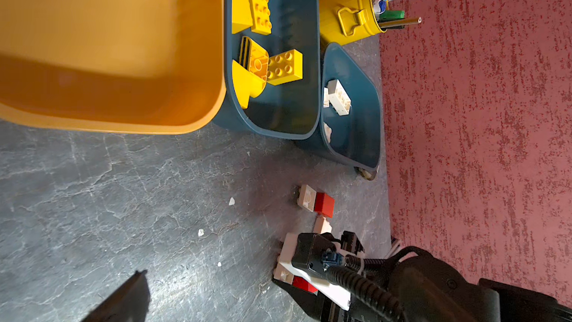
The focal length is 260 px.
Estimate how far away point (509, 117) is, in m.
0.646
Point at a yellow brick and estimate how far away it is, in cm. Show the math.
Position in the image: (286, 64)
Edge pixels: (281, 53), (287, 81)
Span in pixels = sqrt((287 - 281)^2 + (81 - 53)^2) = 29 px
Physical span: about 3.6 cm
Distance from the camera = focal length * physical span / span in pixels = 260 * 3.6 / 29 = 32.3 cm
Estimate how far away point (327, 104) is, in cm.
46.5
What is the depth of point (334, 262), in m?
0.250
